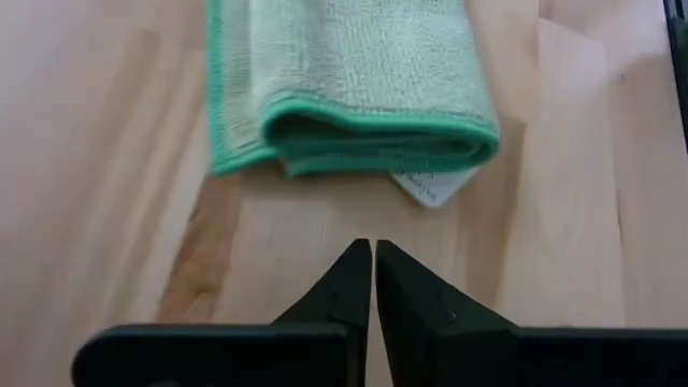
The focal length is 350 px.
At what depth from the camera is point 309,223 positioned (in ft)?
0.400

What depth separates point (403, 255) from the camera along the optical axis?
3.56 inches

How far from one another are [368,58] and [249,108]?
0.140 ft

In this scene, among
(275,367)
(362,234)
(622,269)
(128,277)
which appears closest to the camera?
(275,367)

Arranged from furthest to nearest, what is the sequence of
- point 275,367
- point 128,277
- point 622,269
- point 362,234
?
1. point 622,269
2. point 362,234
3. point 128,277
4. point 275,367

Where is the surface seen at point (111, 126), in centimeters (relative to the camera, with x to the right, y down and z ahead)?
(-7.8, -2.3, 11.4)

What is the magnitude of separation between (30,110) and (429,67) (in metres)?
0.131

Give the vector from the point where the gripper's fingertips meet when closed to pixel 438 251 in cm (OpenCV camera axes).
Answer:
(2.5, 0.2, 2.2)

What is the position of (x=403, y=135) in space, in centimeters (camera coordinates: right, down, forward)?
(1.9, -2.1, 11.8)

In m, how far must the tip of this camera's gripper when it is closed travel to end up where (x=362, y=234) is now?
0.018

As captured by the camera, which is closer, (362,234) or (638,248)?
(362,234)

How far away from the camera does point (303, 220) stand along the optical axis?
0.122 m

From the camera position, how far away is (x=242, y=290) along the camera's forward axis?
110 mm

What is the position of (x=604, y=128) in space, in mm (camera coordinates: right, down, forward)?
(132, -35, 176)

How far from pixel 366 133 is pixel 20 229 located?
0.106 m

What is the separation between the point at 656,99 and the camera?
194 mm

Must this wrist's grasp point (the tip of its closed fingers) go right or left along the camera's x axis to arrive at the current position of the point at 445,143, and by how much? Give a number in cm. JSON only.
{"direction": "right", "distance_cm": 2.6}

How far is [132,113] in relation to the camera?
0.117 metres

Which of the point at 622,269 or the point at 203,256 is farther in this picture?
the point at 622,269

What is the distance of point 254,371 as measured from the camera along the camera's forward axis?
0.035 metres

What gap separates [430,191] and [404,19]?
0.214 ft

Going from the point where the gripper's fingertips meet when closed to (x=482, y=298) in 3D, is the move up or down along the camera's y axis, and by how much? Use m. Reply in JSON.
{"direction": "down", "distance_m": 0.019}

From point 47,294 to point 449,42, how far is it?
15.4 cm

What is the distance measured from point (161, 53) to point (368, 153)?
0.275 ft

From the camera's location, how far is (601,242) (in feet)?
0.505

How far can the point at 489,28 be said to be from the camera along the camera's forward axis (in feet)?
0.574

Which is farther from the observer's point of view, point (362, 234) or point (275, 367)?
point (362, 234)
